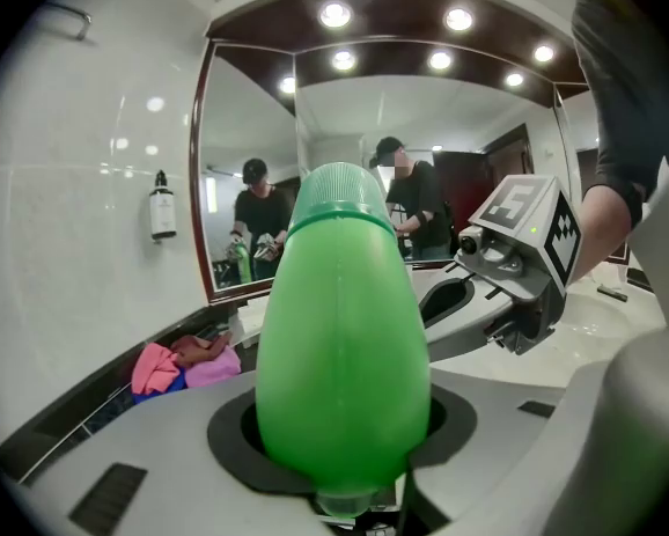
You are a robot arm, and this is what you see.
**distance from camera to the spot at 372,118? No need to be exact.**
roughly 134 centimeters

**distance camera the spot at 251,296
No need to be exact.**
roughly 56 centimeters

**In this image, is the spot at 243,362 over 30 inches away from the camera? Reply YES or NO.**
NO

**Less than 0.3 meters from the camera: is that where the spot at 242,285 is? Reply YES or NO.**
NO

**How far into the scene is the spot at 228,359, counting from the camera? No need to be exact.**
roughly 33 centimeters

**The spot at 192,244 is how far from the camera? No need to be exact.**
roughly 45 centimeters

